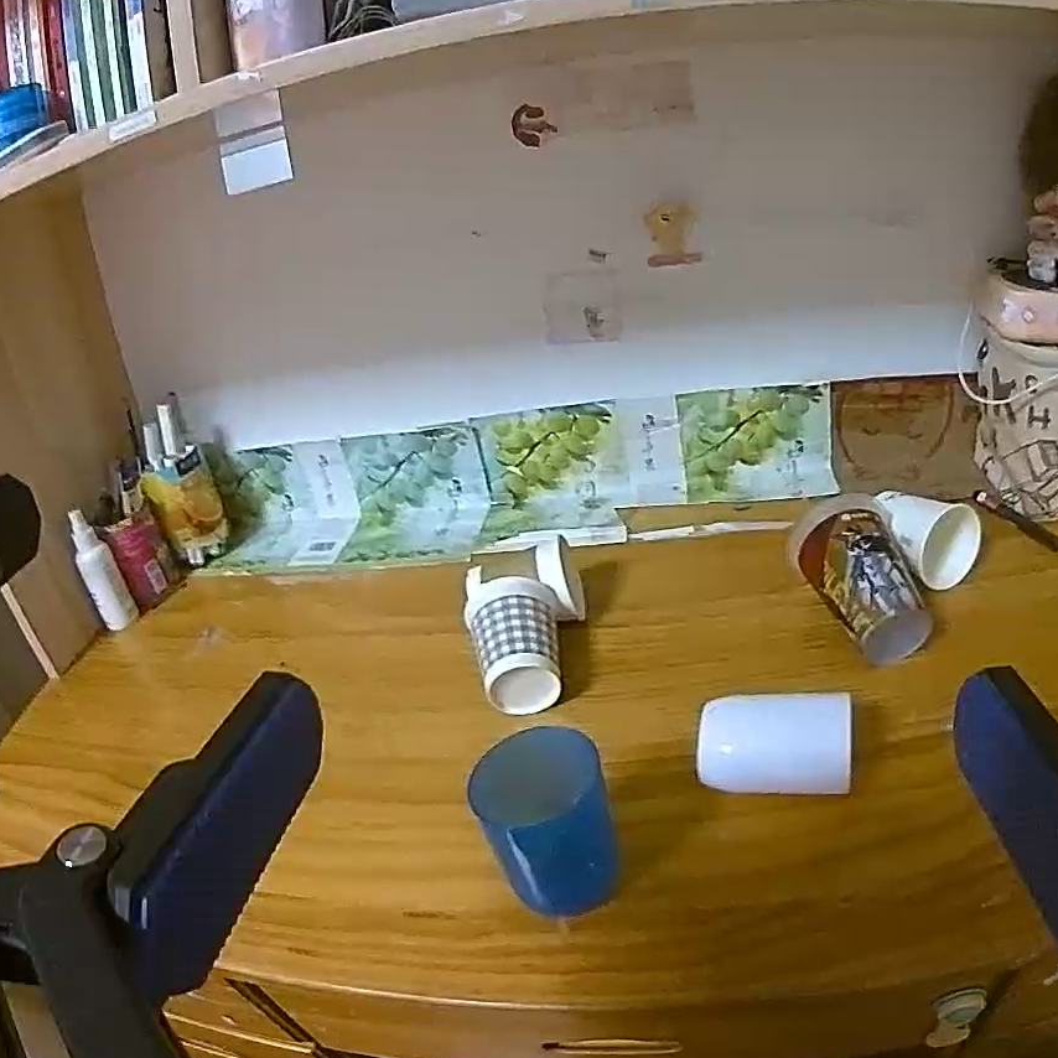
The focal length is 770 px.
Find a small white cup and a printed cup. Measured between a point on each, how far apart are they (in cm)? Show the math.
Small white cup: pixel (508, 617), depth ~ 52.4 cm
Printed cup: pixel (846, 555), depth ~ 53.1 cm
Difference across the image ~ 24.4 cm
Depth difference = 53.1 - 52.4 = 0.7 cm
Total distance = sqrt(difference across the image**2 + depth difference**2) = sqrt(24.4**2 + 0.7**2) = 24.4 cm
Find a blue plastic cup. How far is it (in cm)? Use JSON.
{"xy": [537, 791], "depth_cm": 33.2}
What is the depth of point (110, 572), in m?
0.634
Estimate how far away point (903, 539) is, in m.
0.569
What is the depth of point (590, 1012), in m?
0.310
